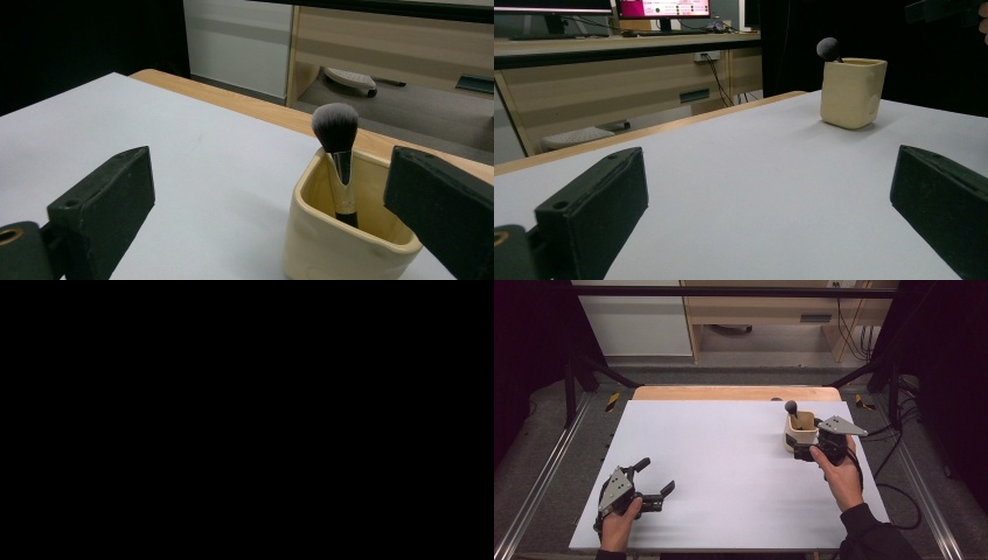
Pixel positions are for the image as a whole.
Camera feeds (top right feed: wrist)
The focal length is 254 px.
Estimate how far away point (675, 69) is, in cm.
145.9
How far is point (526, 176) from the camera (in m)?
0.315
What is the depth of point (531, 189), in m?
0.289
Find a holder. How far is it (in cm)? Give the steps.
Pixel: (850, 92)
Endpoints: (822, 89), (880, 96)
Span in pixels = sqrt((880 - 822)**2 + (96 - 89)**2) = 58 px
True span ~ 9.7 cm
Distance from the camera = focal length * true span / span in pixels = 254 * 9.7 / 58 = 42.5 cm
